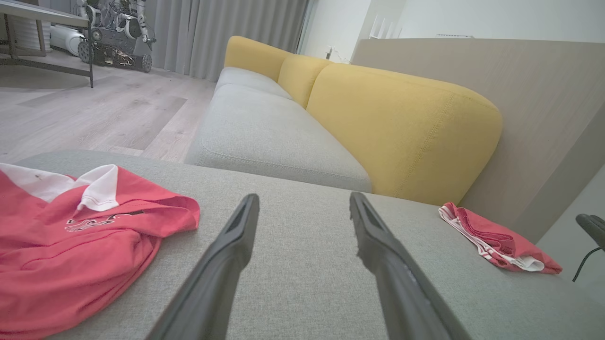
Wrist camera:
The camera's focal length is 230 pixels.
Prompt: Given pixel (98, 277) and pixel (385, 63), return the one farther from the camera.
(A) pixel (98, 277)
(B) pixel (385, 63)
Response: B

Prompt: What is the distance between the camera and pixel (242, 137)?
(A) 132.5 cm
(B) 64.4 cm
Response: B

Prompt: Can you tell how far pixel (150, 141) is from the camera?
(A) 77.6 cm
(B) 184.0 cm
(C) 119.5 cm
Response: C

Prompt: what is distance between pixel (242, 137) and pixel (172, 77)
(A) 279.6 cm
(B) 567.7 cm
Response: A

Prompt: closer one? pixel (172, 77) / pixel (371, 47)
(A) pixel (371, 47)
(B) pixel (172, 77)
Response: A

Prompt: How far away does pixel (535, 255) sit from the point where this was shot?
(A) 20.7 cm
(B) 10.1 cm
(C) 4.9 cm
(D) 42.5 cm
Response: D

